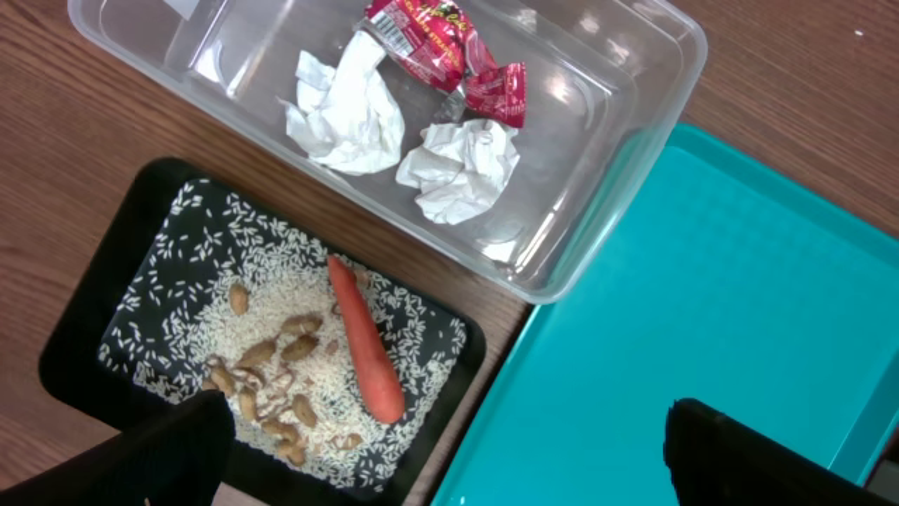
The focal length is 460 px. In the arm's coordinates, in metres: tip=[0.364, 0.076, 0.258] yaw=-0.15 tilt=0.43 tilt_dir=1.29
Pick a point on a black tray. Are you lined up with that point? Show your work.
Black tray: pixel (82, 384)
Where the gripper would land: (430, 288)
Error right in the image ≈ -0.265 m
Error up in the image ≈ -0.075 m
Image right, in the arm's axes = (cos(yaw), sin(yaw)) = (cos(-0.15), sin(-0.15)) = (0.989, -0.149)
Image up, in the arm's axes = (-sin(yaw), cos(yaw)) = (0.149, 0.989)
Move = error right × image right + error up × image up = -0.265 × (0.989, -0.149) + (-0.075) × (0.149, 0.989) = (-0.273, -0.035) m
New position = tip + move = (0.364, 0.076) + (-0.273, -0.035) = (0.091, 0.041) m
Length of the move = √((-0.273)² + (-0.035)²) = 0.275 m
Lined up (within 0.02 m)? 0.275 ≥ 0.02, so no
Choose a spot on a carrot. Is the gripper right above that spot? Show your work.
Carrot: pixel (379, 381)
Where the gripper would land: (430, 288)
Error right in the image ≈ -0.036 m
Error up in the image ≈ -0.065 m
Image right, in the arm's axes = (cos(yaw), sin(yaw)) = (cos(-0.15), sin(-0.15)) = (0.989, -0.149)
Image up, in the arm's axes = (-sin(yaw), cos(yaw)) = (0.149, 0.989)
Move = error right × image right + error up × image up = -0.036 × (0.989, -0.149) + (-0.065) × (0.149, 0.989) = (-0.045, -0.059) m
New position = tip + move = (0.364, 0.076) + (-0.045, -0.059) = (0.319, 0.017) m
Length of the move = √((-0.045)² + (-0.059)²) = 0.074 m
Lined up (within 0.02 m)? 0.074 ≥ 0.02, so no
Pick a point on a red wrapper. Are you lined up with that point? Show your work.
Red wrapper: pixel (423, 28)
Where the gripper would land: (430, 288)
Error right in the image ≈ -0.008 m
Error up in the image ≈ 0.184 m
Image right, in the arm's axes = (cos(yaw), sin(yaw)) = (cos(-0.15), sin(-0.15)) = (0.989, -0.149)
Image up, in the arm's axes = (-sin(yaw), cos(yaw)) = (0.149, 0.989)
Move = error right × image right + error up × image up = -0.008 × (0.989, -0.149) + 0.184 × (0.149, 0.989) = (0.020, 0.183) m
New position = tip + move = (0.364, 0.076) + (0.020, 0.183) = (0.384, 0.259) m
Length of the move = √(0.020² + 0.183²) = 0.184 m
Lined up (within 0.02 m)? 0.184 ≥ 0.02, so no
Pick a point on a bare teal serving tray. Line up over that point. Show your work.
Bare teal serving tray: pixel (728, 309)
Where the gripper would land: (430, 288)
Error right in the image ≈ 0.241 m
Error up in the image ≈ -0.016 m
Image right, in the arm's axes = (cos(yaw), sin(yaw)) = (cos(-0.15), sin(-0.15)) = (0.989, -0.149)
Image up, in the arm's axes = (-sin(yaw), cos(yaw)) = (0.149, 0.989)
Move = error right × image right + error up × image up = 0.241 × (0.989, -0.149) + (-0.016) × (0.149, 0.989) = (0.236, -0.052) m
New position = tip + move = (0.364, 0.076) + (0.236, -0.052) = (0.600, 0.024) m
Length of the move = √(0.236² + (-0.052)²) = 0.242 m
Lined up already (within 0.02 m)? 0.242 ≥ 0.02, so no
